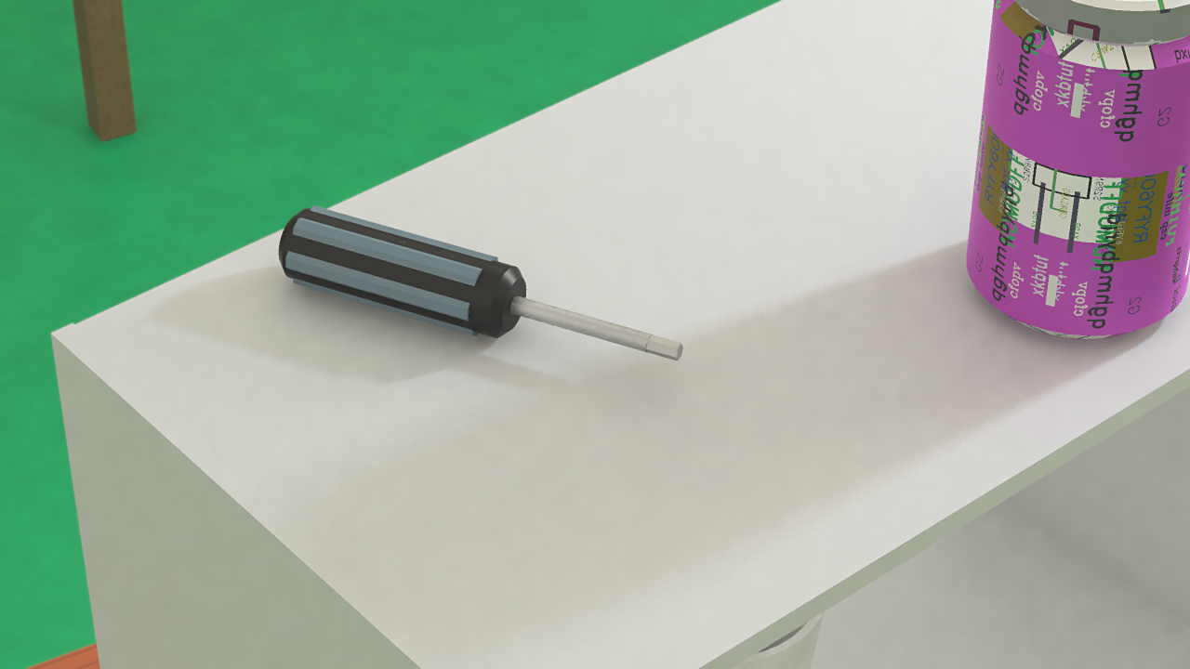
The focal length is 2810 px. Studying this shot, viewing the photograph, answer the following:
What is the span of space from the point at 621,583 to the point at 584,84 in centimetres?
268.5

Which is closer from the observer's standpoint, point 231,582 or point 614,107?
point 231,582

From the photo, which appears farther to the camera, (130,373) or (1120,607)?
(1120,607)

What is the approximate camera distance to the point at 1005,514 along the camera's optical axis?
46.06 inches

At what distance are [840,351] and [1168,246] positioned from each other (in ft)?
0.34

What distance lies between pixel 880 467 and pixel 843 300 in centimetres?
8.0

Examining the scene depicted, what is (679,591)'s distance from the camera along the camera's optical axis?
2.564ft

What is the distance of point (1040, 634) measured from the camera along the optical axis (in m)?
1.11

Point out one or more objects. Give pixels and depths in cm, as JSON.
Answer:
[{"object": "screwdriver", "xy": [429, 280], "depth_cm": 86.0}]

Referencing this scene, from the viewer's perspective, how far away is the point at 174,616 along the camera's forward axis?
886mm

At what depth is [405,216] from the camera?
3.018 feet

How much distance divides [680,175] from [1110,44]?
0.604ft

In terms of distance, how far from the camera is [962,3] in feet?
3.37

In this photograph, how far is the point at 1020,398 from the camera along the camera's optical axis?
848 millimetres

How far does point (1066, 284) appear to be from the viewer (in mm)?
852

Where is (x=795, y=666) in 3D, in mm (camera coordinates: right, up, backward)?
(70, -116, -980)

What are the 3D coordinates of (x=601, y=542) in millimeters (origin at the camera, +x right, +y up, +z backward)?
(2, -59, -797)

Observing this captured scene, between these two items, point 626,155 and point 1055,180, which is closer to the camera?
point 1055,180
